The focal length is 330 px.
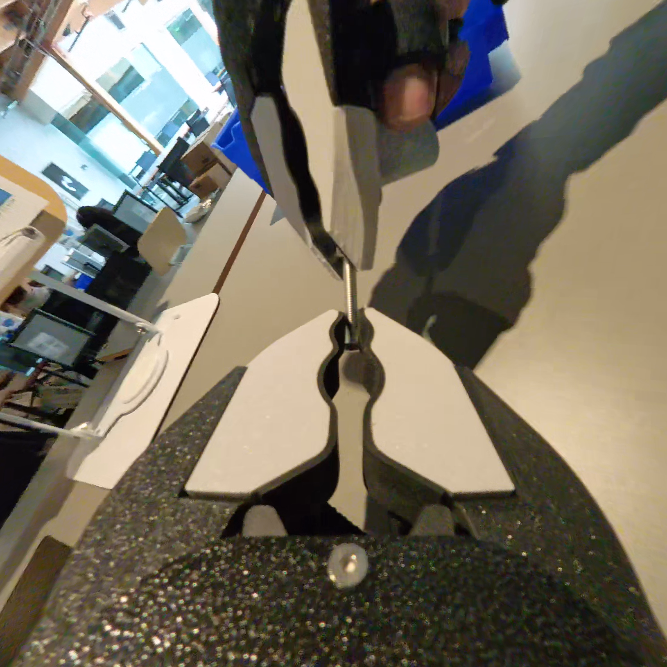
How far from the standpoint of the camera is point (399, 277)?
0.783ft

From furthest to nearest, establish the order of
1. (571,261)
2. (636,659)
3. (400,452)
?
(571,261) → (400,452) → (636,659)

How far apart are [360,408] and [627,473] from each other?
0.12 meters

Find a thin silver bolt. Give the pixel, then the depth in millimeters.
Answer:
[351,293], 142 millimeters

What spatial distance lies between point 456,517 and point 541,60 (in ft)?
1.25

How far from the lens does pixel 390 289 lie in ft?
0.78

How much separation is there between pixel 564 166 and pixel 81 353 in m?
2.43

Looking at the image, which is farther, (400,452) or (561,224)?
(561,224)

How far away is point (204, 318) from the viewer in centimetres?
39.2

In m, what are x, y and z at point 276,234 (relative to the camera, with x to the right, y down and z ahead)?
(-0.069, -0.121, 0.412)

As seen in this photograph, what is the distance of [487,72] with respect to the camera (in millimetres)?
295

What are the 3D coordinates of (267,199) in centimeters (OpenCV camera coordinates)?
(-9.7, -19.8, 50.3)

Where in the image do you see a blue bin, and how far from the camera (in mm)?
(235, 148), 374 mm

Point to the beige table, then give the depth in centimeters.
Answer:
(618, 374), 12.8 centimeters

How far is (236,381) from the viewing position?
0.301 ft

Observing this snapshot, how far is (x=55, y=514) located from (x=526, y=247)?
494 millimetres

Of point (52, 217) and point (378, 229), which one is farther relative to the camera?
point (52, 217)

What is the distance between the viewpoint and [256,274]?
0.38 metres

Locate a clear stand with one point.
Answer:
(163,374)

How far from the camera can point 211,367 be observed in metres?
0.33

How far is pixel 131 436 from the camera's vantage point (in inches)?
13.40
